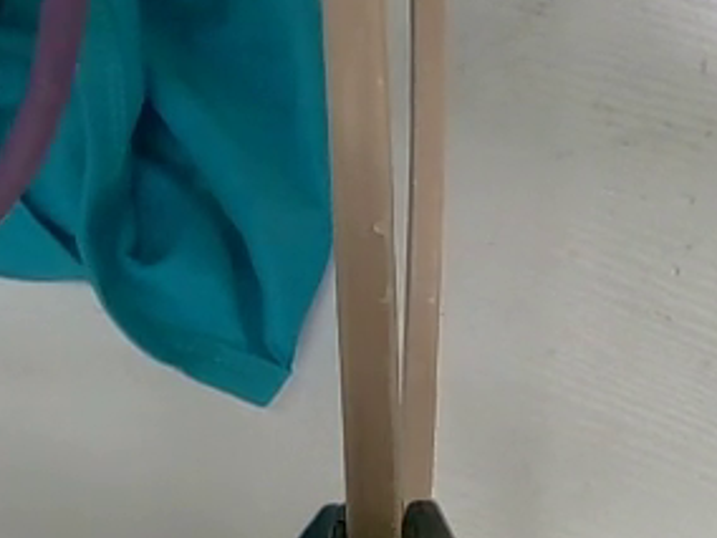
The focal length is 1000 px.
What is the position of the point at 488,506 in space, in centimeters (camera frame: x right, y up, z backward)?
(4.2, -7.7, -31.8)

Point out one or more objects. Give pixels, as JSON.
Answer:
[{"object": "hanger", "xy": [357, 160]}]

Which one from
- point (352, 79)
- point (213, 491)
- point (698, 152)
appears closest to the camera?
point (352, 79)

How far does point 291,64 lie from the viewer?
12.26 inches

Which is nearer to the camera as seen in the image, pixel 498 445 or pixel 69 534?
pixel 498 445

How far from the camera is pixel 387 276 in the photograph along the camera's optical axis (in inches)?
4.76

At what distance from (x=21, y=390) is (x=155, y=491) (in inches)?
2.38

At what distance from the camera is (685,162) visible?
0.300 meters

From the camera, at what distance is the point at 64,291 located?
0.353 m

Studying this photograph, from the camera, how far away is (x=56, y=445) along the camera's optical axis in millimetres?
357

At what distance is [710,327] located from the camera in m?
0.299

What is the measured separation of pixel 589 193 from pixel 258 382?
0.118m

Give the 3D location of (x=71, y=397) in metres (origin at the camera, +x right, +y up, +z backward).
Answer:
(-0.101, -0.046, -0.354)

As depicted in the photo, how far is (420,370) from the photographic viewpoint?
0.319 m

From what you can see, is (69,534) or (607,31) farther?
(69,534)

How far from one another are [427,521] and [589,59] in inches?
8.31

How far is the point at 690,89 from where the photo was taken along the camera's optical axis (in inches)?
11.78

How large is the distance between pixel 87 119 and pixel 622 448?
191 millimetres
